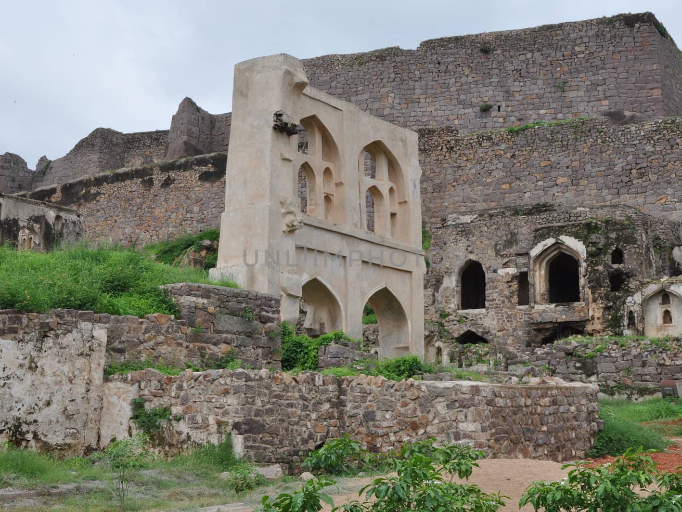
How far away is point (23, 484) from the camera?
7.72 m

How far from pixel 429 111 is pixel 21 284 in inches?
1003

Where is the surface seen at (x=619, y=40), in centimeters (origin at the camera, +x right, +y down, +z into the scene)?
(970, -749, 3257)

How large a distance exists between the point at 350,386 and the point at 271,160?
637 centimetres

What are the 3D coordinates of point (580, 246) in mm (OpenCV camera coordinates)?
(5823, -222, 22744)

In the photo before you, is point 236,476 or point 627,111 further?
point 627,111

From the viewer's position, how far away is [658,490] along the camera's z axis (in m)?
7.56

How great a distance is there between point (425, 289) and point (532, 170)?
6.67 m

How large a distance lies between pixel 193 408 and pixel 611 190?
21.6 meters

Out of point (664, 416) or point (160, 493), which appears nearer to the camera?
point (160, 493)

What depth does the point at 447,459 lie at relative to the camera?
6.98 m

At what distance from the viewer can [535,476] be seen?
857 centimetres

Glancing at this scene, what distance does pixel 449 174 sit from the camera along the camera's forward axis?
3093 centimetres

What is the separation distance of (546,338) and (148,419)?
15.4 m

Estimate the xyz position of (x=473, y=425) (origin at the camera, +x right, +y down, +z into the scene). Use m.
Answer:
(1.34, 1.71, 9.47)

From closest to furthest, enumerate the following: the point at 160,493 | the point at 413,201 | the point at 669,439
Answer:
the point at 160,493
the point at 669,439
the point at 413,201

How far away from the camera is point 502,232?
25.2 metres

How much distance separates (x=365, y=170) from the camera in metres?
31.6

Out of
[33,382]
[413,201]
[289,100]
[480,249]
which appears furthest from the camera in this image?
[480,249]

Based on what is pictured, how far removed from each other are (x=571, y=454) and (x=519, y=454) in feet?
4.60

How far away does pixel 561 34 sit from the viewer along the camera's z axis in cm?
3356

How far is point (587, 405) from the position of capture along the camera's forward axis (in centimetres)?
1167

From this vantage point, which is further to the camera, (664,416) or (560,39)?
(560,39)
